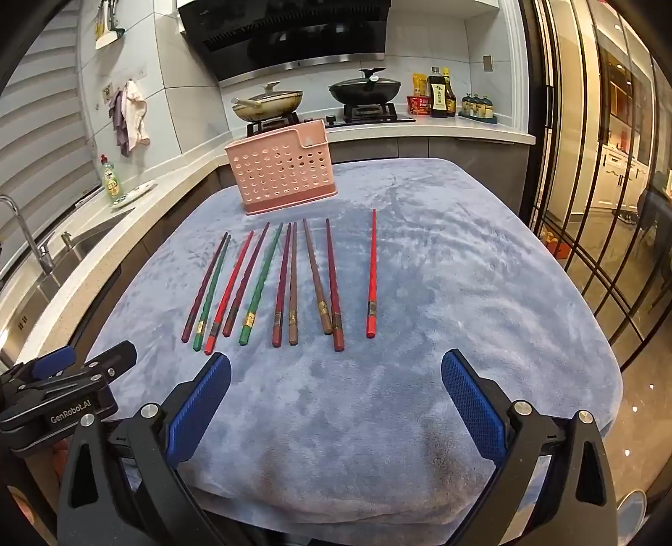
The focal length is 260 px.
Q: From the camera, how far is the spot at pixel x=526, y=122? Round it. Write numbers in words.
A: seventy-six centimetres
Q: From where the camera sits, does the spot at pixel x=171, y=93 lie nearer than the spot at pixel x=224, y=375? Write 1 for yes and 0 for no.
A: 0
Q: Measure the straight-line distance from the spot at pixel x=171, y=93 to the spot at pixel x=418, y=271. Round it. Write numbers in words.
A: one hundred ten centimetres
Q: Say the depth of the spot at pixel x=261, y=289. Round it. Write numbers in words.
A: thirty centimetres
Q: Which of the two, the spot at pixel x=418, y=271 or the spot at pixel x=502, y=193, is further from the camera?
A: the spot at pixel x=502, y=193
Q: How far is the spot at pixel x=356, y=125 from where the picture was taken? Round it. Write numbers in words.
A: eighty-five centimetres
